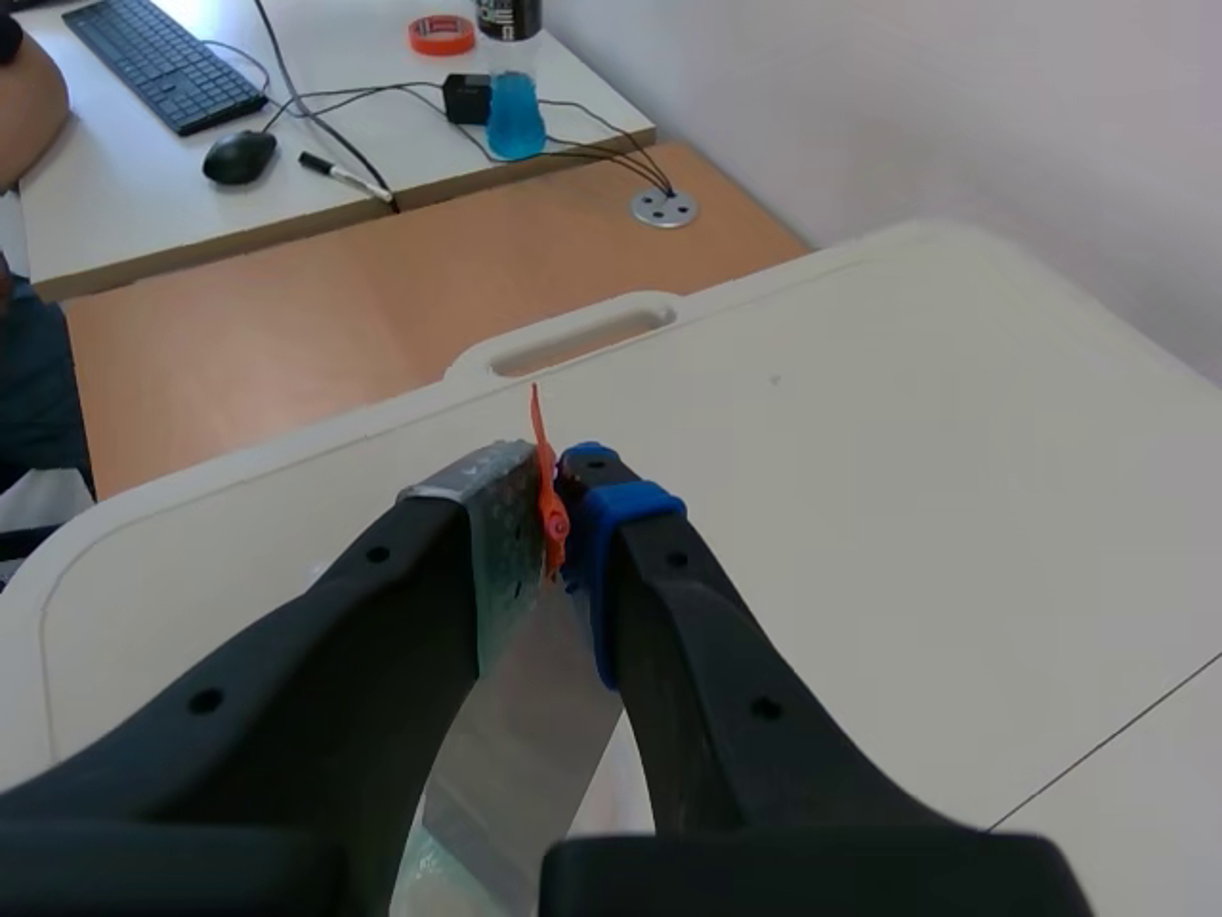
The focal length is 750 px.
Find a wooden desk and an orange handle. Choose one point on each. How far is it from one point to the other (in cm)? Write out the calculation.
Wooden desk: at (346, 287), depth ≈ 74.5 cm
Orange handle: at (548, 501), depth ≈ 12.1 cm
Offset across the image ≈ 31.6 cm
Depth offset = 74.5 - 12.1 = 62.4 cm
Total distance = √(offset across the image² + depth offset²) = √(31.6² + 62.4²) = 69.9 cm
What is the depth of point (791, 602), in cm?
30.1
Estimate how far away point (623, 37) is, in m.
0.951
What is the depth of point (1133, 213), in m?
0.519
